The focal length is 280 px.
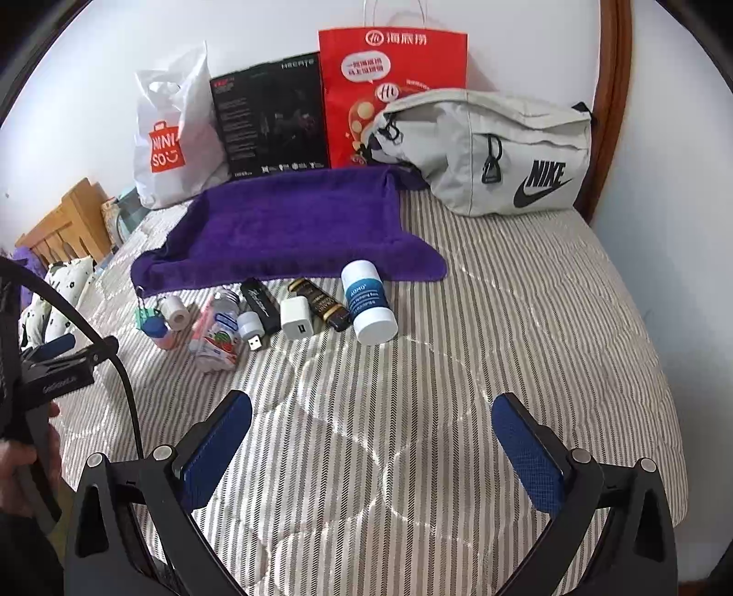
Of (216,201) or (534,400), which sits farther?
(216,201)

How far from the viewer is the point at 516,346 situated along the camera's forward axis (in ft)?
0.787

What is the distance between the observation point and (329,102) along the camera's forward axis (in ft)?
1.179

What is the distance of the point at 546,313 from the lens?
26.2cm

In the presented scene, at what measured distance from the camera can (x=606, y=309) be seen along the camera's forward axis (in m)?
0.262

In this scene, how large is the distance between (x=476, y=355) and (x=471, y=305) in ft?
0.187

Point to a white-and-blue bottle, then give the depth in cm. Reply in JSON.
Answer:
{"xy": [369, 302], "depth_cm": 23.3}

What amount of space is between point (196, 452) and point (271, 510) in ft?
0.465

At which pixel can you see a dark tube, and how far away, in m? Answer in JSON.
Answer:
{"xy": [323, 305], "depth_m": 0.265}

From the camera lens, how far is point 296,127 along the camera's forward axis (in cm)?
40.6

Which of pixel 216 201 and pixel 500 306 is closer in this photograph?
pixel 500 306

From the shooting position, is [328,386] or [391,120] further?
[391,120]

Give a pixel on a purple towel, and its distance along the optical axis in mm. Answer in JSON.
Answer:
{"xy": [293, 229], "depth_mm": 356}

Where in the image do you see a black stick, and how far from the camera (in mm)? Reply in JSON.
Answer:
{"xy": [261, 300], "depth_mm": 271}

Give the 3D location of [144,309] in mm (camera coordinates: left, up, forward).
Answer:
(281, 2, 263)

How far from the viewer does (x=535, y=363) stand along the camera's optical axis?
227 mm

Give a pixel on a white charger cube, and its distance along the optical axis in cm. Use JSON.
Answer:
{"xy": [297, 317], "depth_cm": 23.7}

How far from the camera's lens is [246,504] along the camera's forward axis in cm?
15.8

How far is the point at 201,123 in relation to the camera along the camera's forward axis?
0.357 meters

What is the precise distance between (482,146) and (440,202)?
121 millimetres

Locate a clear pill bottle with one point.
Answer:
[220, 330]

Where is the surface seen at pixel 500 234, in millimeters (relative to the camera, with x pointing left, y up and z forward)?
(-176, 106, 347)

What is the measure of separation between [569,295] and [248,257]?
36.9 cm
